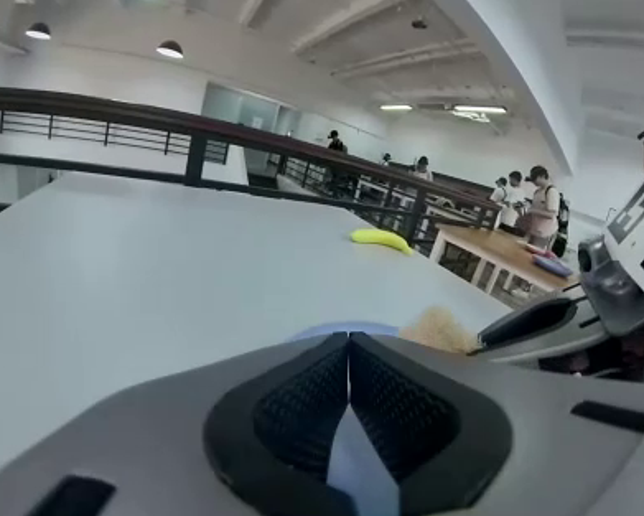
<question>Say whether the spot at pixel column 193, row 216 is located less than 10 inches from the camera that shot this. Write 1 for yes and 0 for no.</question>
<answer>0</answer>
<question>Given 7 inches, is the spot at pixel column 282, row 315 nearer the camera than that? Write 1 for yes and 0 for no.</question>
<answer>0</answer>
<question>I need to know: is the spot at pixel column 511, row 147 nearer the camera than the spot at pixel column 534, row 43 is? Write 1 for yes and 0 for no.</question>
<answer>0</answer>
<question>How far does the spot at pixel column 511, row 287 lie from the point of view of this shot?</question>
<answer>Close to 111.3 inches.</answer>
